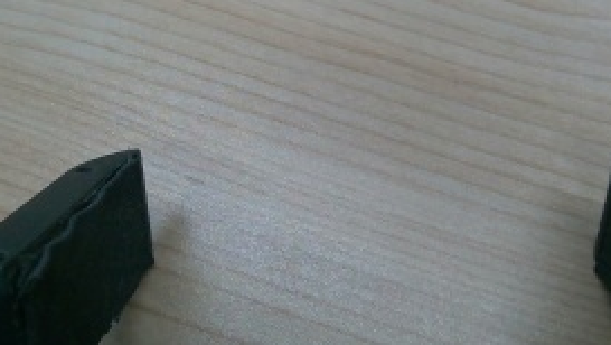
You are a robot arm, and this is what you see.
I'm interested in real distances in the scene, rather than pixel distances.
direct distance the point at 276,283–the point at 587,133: 75 millimetres
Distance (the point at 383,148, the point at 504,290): 37 millimetres
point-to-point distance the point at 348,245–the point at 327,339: 18 millimetres
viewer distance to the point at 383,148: 106 millimetres
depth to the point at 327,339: 91 millimetres
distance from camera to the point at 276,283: 95 millimetres
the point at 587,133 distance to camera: 105 millimetres
